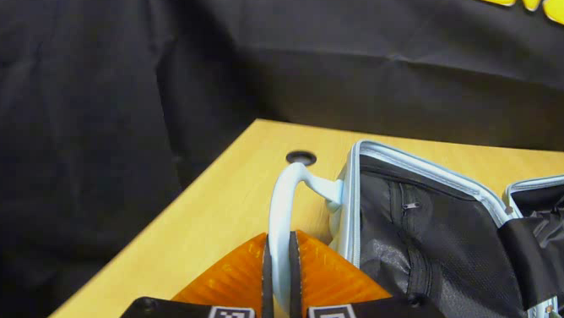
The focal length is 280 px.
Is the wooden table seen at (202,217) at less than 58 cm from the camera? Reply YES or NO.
YES.
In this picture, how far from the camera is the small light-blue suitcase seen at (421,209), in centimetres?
27.5 cm.
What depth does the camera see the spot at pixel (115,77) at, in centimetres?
45.0 cm.
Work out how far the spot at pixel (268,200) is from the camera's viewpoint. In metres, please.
0.355 m.
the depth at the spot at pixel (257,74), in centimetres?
51.7 cm.
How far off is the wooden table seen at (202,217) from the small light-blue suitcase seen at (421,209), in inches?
10.2 in.
